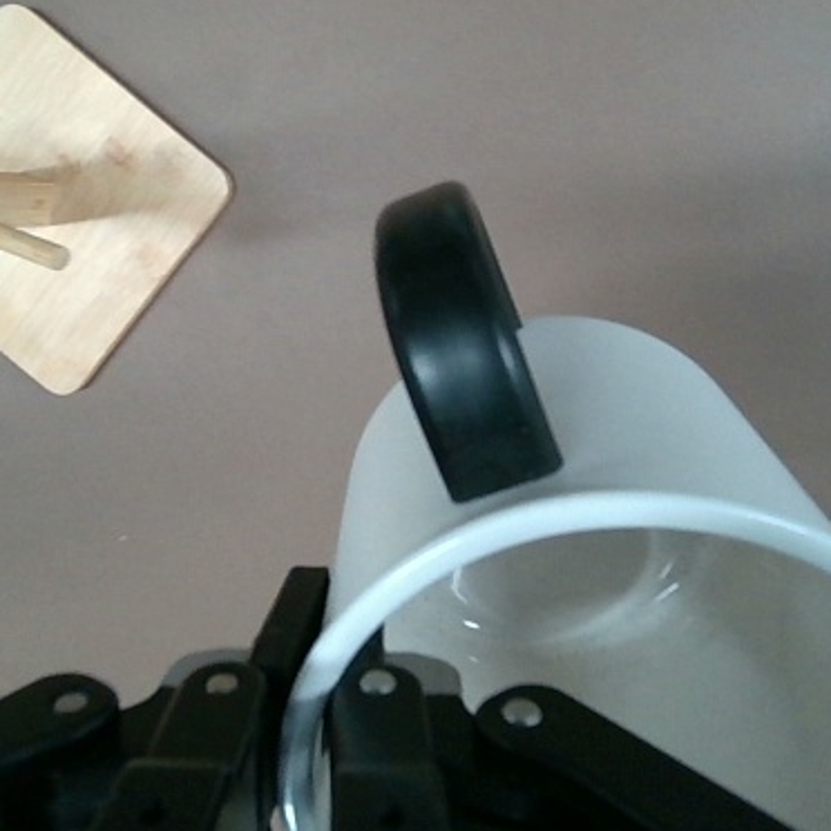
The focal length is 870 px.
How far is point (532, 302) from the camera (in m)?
0.473
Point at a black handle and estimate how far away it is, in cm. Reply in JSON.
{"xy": [461, 333], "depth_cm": 11.3}
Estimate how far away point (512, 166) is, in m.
0.465
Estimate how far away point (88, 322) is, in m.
0.485
